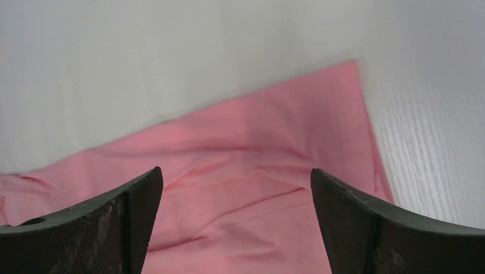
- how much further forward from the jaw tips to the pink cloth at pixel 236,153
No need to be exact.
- Approx. 73 mm.
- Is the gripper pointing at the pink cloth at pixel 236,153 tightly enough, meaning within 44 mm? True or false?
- False.
